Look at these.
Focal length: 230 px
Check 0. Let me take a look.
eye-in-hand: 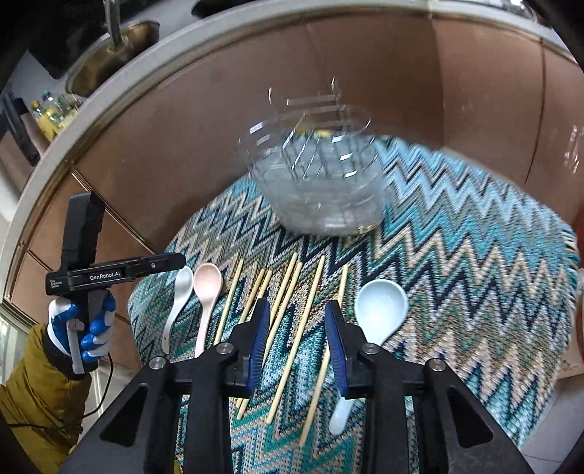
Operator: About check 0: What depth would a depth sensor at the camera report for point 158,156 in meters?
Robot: 0.354
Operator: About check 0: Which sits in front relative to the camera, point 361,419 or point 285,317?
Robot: point 361,419
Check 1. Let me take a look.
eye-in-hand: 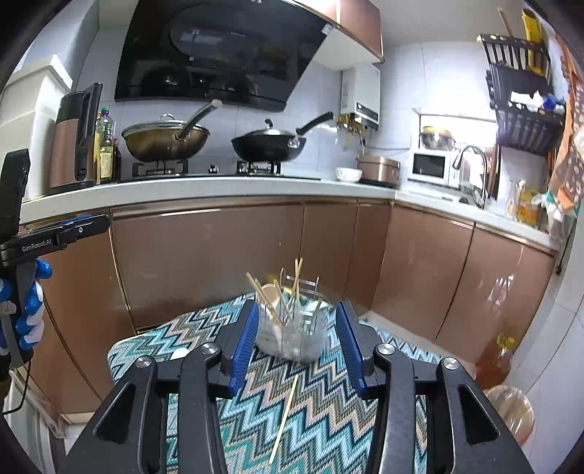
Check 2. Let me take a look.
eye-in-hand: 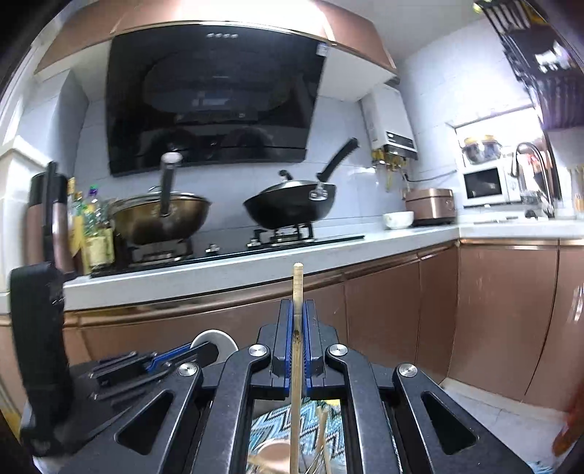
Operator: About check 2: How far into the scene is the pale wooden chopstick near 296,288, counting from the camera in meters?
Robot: 0.123
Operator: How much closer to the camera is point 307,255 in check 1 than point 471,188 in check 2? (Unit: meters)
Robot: 0.241
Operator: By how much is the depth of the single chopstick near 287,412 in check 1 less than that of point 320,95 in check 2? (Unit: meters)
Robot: 0.843
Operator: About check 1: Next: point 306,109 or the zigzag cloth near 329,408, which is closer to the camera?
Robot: zigzag cloth near 329,408
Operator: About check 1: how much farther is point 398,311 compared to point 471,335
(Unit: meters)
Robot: 0.358
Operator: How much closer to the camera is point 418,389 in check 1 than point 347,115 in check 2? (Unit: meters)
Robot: 1.153
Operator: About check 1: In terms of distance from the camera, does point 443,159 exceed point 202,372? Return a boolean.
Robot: true
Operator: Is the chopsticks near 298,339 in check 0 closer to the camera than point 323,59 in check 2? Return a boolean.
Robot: true
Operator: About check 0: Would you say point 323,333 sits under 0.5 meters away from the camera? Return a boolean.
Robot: true
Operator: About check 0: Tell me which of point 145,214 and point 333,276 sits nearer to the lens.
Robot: point 333,276
